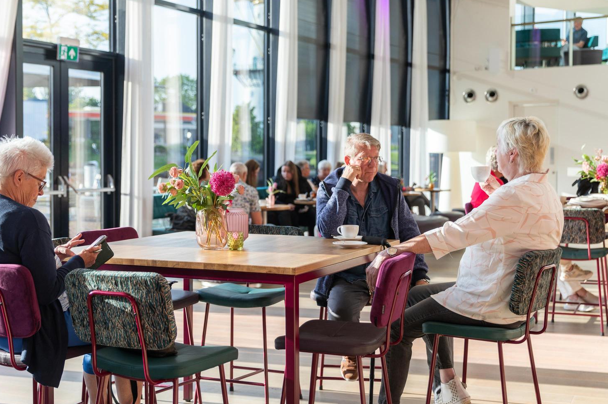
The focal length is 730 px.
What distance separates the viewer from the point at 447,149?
43.2 ft

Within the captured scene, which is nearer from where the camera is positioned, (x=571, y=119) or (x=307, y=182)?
(x=307, y=182)

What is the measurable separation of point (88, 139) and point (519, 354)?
491 centimetres

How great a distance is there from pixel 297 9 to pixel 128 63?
3.52 meters

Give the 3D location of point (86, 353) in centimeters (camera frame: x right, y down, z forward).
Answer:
(-81, 57, 273)

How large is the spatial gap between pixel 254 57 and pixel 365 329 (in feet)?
24.4

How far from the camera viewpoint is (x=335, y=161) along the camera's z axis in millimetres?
11056

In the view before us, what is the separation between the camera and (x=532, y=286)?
9.46 feet

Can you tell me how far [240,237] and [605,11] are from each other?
1218 centimetres

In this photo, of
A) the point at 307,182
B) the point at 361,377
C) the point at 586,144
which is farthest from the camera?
the point at 586,144

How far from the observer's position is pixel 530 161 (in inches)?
119

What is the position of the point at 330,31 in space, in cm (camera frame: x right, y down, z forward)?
(41, -263, 1122)

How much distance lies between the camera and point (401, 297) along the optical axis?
287 cm

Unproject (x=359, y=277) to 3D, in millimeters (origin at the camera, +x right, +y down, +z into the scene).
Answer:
(285, 384, 3740)

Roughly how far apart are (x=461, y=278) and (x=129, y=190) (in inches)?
206

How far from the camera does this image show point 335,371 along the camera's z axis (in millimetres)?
4336

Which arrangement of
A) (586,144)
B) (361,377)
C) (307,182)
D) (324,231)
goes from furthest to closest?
(586,144) → (307,182) → (324,231) → (361,377)

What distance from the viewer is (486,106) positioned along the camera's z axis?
14.9 meters

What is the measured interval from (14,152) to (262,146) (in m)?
7.41

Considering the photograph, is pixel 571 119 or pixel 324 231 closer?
pixel 324 231

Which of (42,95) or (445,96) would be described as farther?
(445,96)

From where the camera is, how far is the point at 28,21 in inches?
267

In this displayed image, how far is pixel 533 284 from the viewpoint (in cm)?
288
